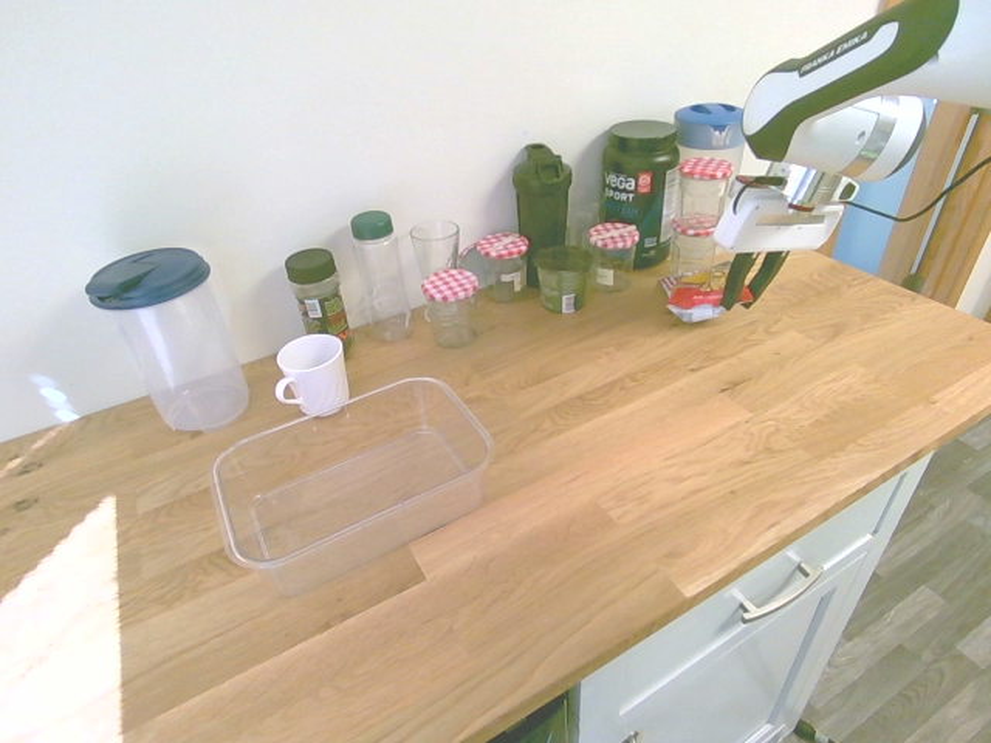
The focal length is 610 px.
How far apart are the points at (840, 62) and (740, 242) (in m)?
0.258
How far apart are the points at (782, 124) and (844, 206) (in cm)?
26.8
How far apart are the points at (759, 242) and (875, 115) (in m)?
0.203
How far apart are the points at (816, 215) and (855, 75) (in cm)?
32.4
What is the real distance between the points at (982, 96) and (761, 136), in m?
0.199
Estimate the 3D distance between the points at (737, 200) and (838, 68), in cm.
21.5
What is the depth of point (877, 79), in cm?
49.7
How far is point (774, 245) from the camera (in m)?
0.803
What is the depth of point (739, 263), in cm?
82.2
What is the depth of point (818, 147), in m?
0.625
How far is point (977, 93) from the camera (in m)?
0.459
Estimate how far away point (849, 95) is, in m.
0.528
